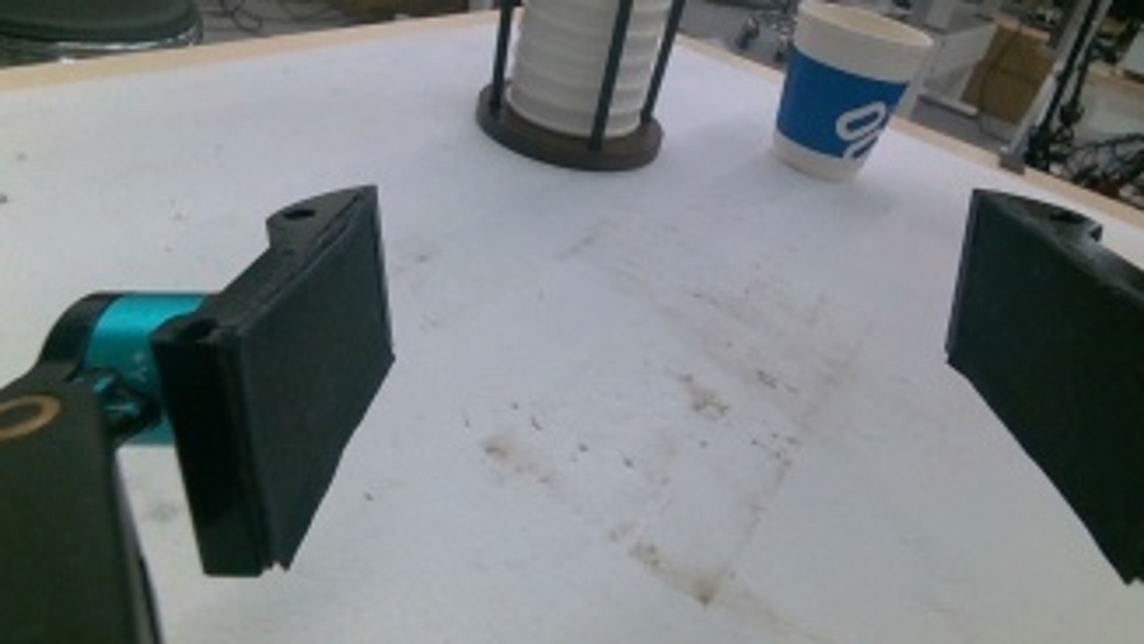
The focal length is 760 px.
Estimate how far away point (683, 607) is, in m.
0.19
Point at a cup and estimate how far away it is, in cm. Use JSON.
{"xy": [862, 54], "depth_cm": 42.0}
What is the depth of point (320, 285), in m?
0.08
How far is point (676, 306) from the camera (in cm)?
30.7
